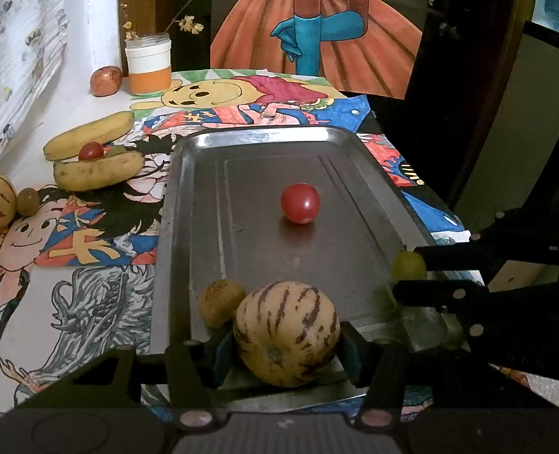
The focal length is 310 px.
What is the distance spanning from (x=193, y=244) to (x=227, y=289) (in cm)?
7.1

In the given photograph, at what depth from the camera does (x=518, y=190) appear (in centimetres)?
65.6

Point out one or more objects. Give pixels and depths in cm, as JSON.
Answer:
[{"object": "reddish fruit", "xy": [105, 82], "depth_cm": 47.1}, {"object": "small red tomato", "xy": [90, 151], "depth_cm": 29.3}, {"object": "small brownish fruit", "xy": [28, 200], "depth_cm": 22.6}, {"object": "metal tray", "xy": [200, 214], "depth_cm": 25.2}, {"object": "small brown fruit", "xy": [220, 302], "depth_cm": 16.3}, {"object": "orange-and-white jar", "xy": [148, 63], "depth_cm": 45.1}]

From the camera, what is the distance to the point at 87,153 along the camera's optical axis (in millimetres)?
291

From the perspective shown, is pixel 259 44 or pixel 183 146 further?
pixel 259 44

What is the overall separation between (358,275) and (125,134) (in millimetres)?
345

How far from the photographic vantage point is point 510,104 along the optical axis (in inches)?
23.88

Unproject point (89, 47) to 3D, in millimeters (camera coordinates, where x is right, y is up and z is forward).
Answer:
(-393, 387, 472)

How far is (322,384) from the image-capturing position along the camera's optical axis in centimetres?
14.3

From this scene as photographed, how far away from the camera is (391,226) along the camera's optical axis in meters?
0.259

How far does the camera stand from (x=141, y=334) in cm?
15.9

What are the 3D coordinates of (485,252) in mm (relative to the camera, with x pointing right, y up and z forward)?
(132, -14, 165)

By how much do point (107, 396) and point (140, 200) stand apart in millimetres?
233

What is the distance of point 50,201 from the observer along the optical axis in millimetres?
256

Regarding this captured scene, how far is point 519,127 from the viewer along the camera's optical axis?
0.602 metres

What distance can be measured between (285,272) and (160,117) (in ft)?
0.992

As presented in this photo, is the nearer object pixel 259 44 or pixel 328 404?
pixel 328 404

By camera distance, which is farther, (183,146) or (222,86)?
(222,86)
